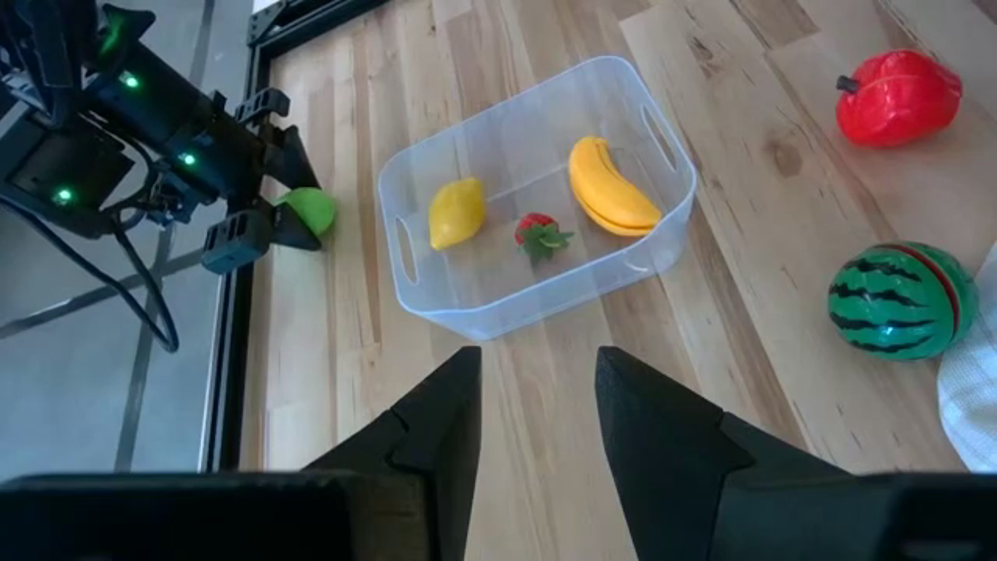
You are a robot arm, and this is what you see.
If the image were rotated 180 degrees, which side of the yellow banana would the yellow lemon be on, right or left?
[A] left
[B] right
[B] right
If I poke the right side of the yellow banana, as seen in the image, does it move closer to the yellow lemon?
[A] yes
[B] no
[A] yes
